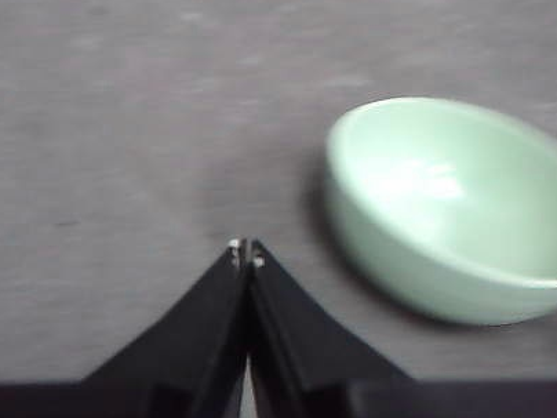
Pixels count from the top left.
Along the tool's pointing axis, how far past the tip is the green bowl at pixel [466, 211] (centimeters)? Roughly 19.6 centimeters.
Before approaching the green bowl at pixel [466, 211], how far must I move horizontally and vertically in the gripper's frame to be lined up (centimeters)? Go 12.3 centimeters right and 8.9 centimeters down.
